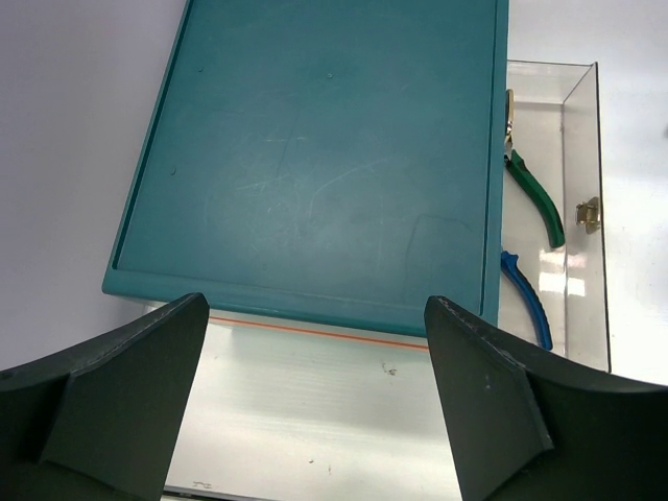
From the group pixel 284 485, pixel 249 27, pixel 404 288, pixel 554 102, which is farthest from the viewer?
pixel 554 102

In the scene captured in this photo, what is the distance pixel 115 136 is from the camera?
458mm

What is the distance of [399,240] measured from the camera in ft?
0.746

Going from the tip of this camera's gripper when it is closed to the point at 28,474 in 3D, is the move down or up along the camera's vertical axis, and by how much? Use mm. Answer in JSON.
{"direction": "down", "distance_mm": 18}

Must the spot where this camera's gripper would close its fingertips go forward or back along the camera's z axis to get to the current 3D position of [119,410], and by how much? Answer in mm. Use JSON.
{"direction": "back", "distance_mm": 61}

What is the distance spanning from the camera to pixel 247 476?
41.8 centimetres

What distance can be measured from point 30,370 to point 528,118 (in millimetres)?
544

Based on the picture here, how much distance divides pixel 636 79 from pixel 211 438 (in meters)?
0.646

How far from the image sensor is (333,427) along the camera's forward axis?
42.2cm

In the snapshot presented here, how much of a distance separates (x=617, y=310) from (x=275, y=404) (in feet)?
1.223

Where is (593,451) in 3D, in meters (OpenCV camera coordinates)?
(0.039, 0.029, 0.060)

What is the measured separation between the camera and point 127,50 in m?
0.465

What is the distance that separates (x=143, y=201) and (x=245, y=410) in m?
0.273

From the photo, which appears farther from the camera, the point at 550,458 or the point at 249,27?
the point at 249,27

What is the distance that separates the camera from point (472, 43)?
0.257 m

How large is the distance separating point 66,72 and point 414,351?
45.8cm

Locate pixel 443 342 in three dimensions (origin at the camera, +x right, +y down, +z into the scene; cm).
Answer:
(3.6, 2.7, 13.0)

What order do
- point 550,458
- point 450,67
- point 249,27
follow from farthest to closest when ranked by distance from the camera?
point 249,27 > point 450,67 > point 550,458

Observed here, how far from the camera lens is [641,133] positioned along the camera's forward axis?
469 millimetres

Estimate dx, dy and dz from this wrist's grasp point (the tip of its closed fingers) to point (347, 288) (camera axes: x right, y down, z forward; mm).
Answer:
(15, 0, 74)

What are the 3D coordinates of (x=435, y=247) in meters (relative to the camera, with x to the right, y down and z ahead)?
(0.058, -0.005, 0.224)

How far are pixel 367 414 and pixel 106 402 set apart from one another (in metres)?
0.373

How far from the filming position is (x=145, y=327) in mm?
105

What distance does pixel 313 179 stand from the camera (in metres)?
0.243

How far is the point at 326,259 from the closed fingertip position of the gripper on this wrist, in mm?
81

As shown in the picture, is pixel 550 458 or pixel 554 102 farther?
pixel 554 102

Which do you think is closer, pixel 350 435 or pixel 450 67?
pixel 450 67
